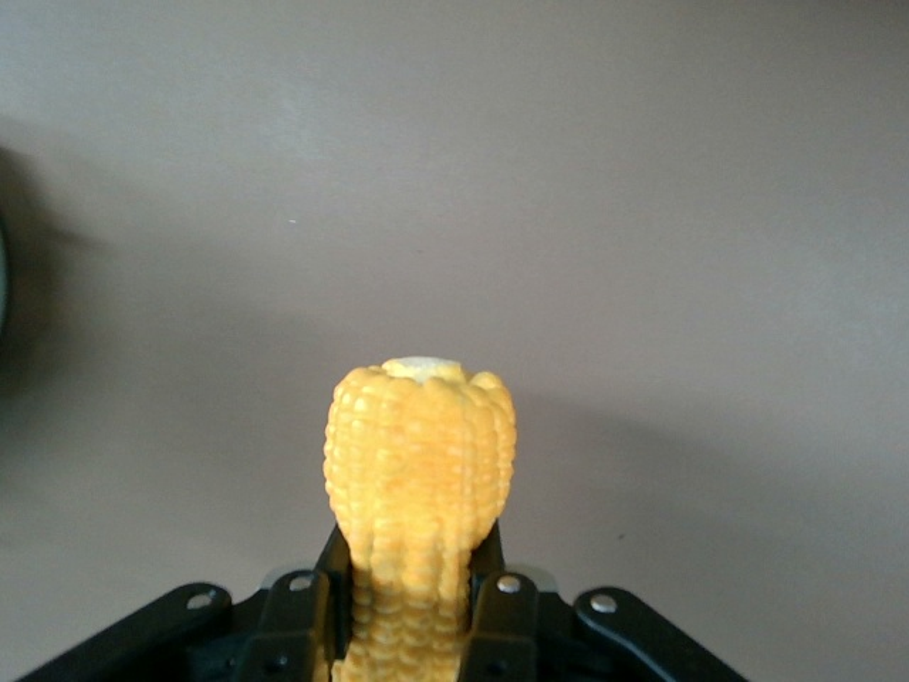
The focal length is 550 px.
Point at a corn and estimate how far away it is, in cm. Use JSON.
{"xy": [419, 469], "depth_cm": 12.7}
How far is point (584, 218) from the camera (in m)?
0.313
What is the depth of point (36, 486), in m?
0.376
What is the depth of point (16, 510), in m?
0.380
